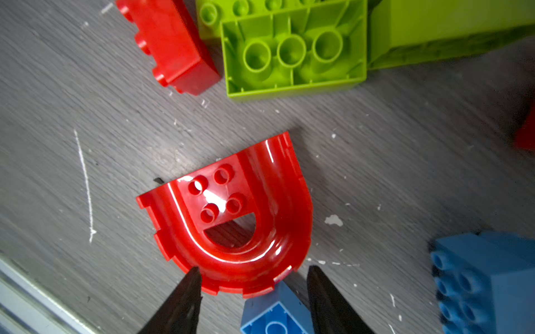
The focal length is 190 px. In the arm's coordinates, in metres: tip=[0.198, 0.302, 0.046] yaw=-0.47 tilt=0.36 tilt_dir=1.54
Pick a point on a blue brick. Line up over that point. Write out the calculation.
Blue brick: at (476, 309)
Spot straight below the gripper: (259, 255)
Error right in the image ~ 0.107 m
Error up in the image ~ -0.013 m
Image right, in the arm's axes = (cos(yaw), sin(yaw)) = (cos(-0.47), sin(-0.47)) = (0.892, -0.453)
Image up, in the arm's axes = (-sin(yaw), cos(yaw)) = (0.453, 0.892)
Move = error right * image right + error up * image up = 0.107 * (0.892, -0.453) + (-0.013) * (0.453, 0.892) = (0.090, -0.060) m
Target = tip + move = (0.198, 0.302) + (0.090, -0.060) = (0.288, 0.242) m
Length of the move = sqrt(0.090**2 + (-0.060)**2) = 0.108 m
Lined up before moving (within 0.02 m)? 0.108 >= 0.02, so no
